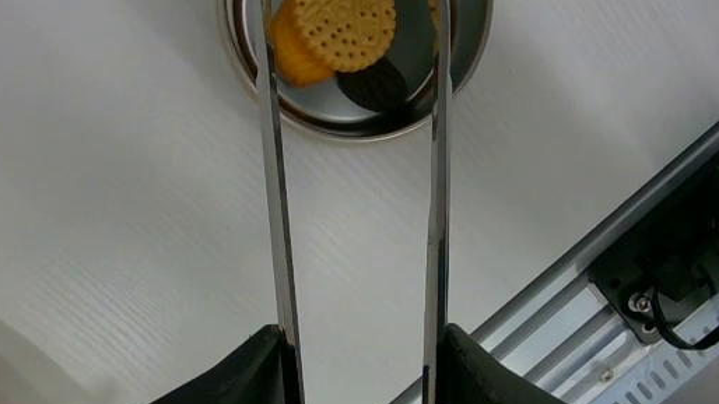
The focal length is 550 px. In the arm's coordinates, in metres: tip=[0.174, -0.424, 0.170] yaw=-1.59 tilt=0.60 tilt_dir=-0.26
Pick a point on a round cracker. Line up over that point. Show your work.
Round cracker: at (344, 11)
Going straight down, the gripper lands at: (317, 223)
Offset right in the image ≈ 0.012 m
Offset up in the image ≈ 0.100 m
Image right, in the arm's axes = (cos(yaw), sin(yaw)) = (cos(-1.59), sin(-1.59)) = (-0.019, -1.000)
Image up, in the arm's axes = (-sin(yaw), cos(yaw)) = (1.000, -0.019)
Move = offset right × image right + offset up × image up = 0.012 × (-0.019, -1.000) + 0.100 × (1.000, -0.019) = (0.100, -0.014) m
Target = tip + move = (0.174, -0.424) + (0.100, -0.014) = (0.274, -0.438) m
Distance to move = √(0.100² + (-0.014)²) = 0.101 m
Already lined up (within 0.02 m)? 0.101 ≥ 0.02, so no
